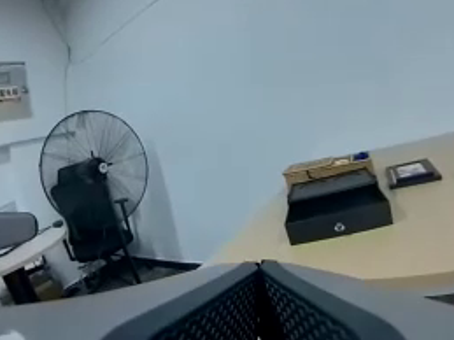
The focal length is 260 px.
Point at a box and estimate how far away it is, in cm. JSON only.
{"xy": [351, 207], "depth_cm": 54.3}
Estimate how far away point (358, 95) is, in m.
1.283
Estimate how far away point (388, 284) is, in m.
0.370
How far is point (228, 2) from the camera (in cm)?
150.6
